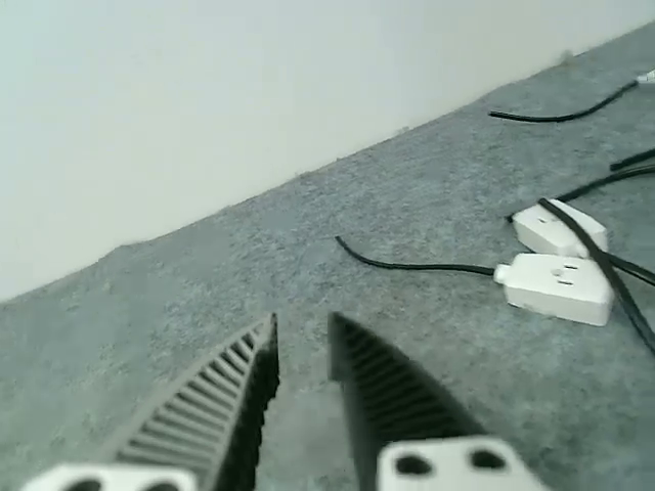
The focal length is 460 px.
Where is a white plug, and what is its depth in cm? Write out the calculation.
Pixel: (560, 286)
Endpoints: (548, 314), (559, 256)
Size in pixels = √((559 − 548)² + (314 − 256)²) = 59 px
Actual size ≈ 3.2 cm
Depth = focal length × actual size ÷ size in pixels = 460 × 3.2 ÷ 59 = 24.9 cm
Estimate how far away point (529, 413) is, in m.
0.209
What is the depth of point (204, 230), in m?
0.436
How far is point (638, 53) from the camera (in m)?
0.459
